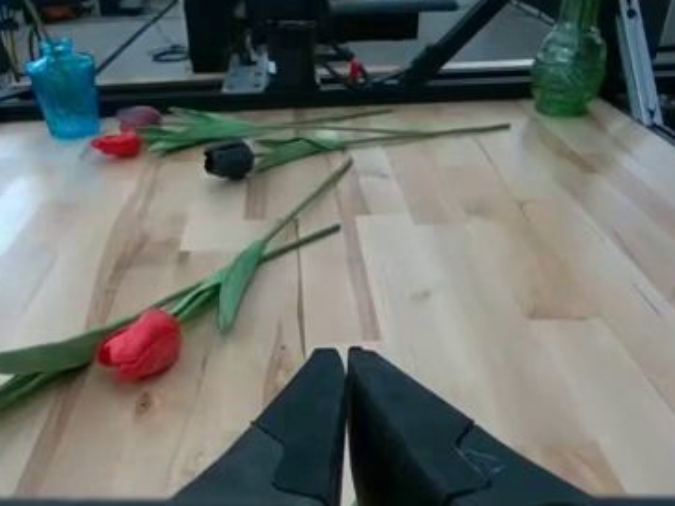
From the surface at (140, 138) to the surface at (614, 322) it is 46.1 centimetres.
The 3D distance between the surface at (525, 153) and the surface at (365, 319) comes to 31.4 centimetres.
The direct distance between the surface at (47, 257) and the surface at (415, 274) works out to 26.5 centimetres.
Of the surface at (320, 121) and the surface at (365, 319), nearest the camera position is the surface at (365, 319).
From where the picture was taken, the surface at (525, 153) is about 59.7 centimetres away.
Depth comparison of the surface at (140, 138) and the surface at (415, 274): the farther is the surface at (140, 138).
